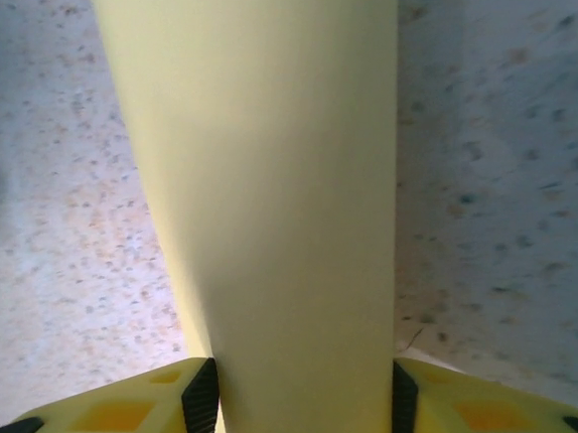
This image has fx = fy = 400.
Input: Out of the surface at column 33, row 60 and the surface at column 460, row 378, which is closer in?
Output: the surface at column 460, row 378
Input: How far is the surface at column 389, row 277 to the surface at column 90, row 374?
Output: roughly 18.4 centimeters
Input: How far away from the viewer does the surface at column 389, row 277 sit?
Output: roughly 8.5 centimeters
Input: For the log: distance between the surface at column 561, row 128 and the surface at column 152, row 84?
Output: roughly 8.5 centimeters
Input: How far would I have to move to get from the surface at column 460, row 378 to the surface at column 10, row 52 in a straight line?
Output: roughly 20.9 centimeters
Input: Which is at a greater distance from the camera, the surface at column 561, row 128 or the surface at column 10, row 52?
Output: the surface at column 10, row 52
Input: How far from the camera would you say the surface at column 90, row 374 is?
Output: roughly 20.1 centimeters
